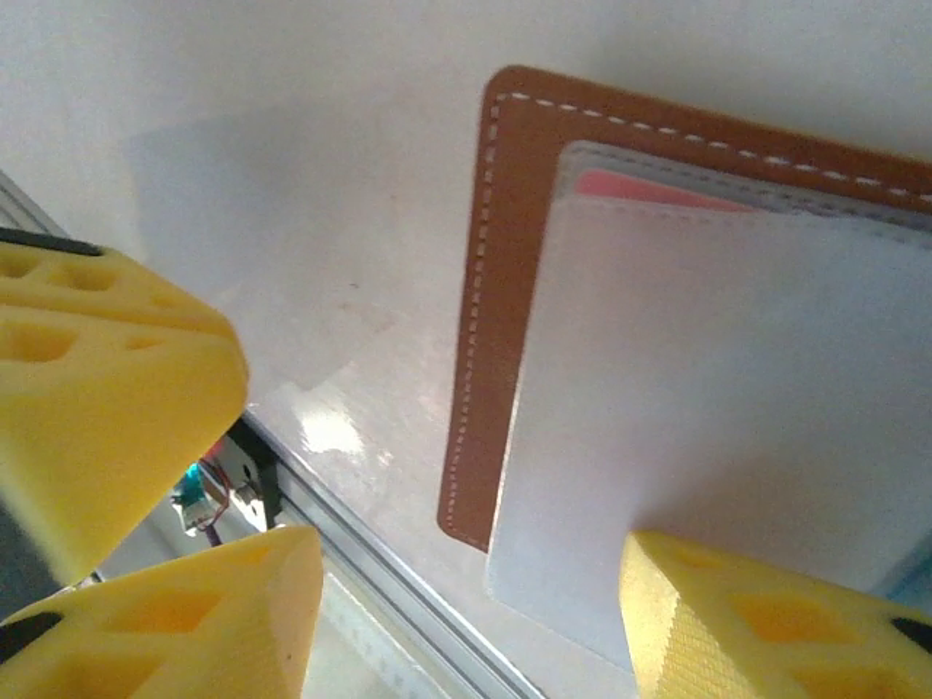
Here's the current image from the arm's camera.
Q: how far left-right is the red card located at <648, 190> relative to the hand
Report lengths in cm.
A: right by 2.1 cm
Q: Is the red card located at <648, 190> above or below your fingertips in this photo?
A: above
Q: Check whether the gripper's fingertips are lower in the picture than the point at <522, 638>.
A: no
